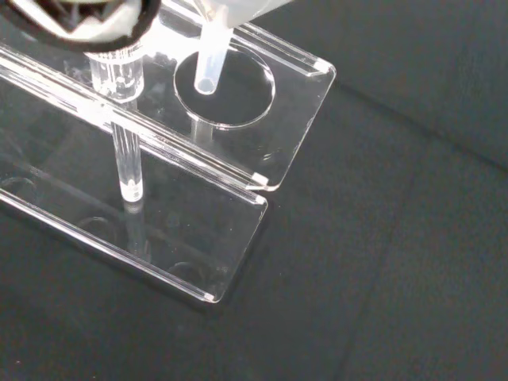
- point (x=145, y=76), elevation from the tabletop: 0.187 m
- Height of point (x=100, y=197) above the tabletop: 0.000 m
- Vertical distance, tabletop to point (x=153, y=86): 0.187 m
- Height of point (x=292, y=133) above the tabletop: 0.187 m
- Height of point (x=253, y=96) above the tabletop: 0.186 m
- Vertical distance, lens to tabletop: 0.366 m
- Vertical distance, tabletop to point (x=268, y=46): 0.187 m
